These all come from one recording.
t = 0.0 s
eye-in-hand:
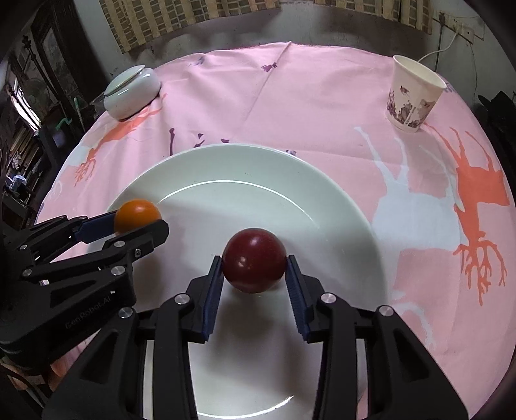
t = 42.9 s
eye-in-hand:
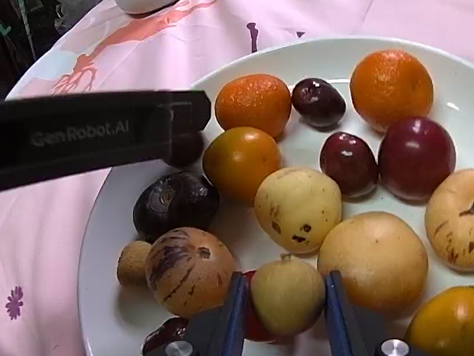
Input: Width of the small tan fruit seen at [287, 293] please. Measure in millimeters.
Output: 25
